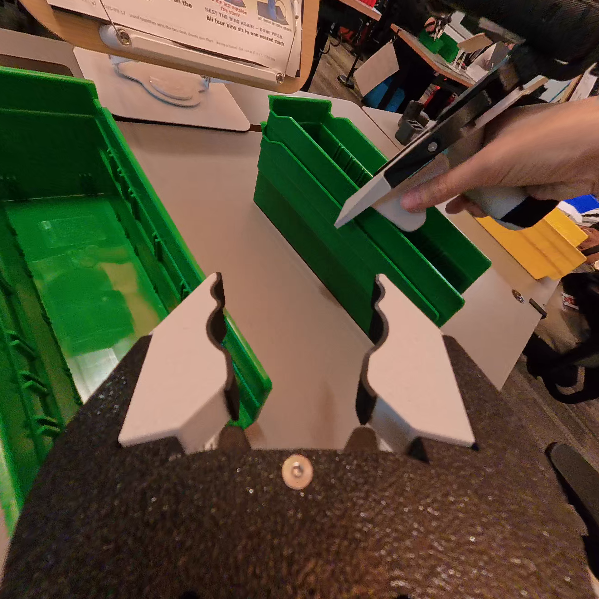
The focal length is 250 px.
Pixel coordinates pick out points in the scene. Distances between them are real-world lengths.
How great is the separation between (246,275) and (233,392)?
232 millimetres

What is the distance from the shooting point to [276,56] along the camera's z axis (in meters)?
0.342

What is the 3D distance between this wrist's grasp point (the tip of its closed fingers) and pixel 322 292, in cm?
18.0

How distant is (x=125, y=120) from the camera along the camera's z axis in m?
0.344

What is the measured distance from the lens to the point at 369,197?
8.50 inches

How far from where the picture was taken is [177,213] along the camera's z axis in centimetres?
30.1

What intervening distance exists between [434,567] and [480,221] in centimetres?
84.6

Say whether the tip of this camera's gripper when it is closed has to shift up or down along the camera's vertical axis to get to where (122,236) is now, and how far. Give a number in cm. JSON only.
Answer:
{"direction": "up", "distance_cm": 5.0}

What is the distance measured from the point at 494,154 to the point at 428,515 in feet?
0.689

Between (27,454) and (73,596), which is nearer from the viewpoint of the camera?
(73,596)

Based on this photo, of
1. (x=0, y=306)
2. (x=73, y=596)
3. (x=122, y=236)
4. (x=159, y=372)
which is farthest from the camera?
(x=122, y=236)

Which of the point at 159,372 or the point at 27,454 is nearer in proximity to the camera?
the point at 159,372

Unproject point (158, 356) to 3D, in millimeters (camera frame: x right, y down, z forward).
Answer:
(-45, 18, 81)

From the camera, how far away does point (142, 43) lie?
254mm

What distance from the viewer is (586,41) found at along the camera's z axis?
0.140 meters

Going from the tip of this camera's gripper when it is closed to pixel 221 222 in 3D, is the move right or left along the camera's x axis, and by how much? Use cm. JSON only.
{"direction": "left", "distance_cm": 9.9}

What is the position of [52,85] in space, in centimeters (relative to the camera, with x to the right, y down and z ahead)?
(-18.8, -16.2, 19.1)

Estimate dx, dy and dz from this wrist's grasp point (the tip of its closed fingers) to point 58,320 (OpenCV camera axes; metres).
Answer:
(-0.193, 0.031, 0.049)

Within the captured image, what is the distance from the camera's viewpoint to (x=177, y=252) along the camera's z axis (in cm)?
16.9

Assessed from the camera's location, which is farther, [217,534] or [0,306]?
[0,306]

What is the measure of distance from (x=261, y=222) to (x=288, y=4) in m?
0.286

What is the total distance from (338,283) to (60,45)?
0.525 m

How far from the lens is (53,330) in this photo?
0.196 meters

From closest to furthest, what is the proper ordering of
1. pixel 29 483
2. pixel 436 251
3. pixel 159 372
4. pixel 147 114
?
pixel 159 372
pixel 29 483
pixel 436 251
pixel 147 114

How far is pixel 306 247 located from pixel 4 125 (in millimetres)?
279

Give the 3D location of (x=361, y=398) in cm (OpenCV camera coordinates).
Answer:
(1.9, 3.0, 7.6)

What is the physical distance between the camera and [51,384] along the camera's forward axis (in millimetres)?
149
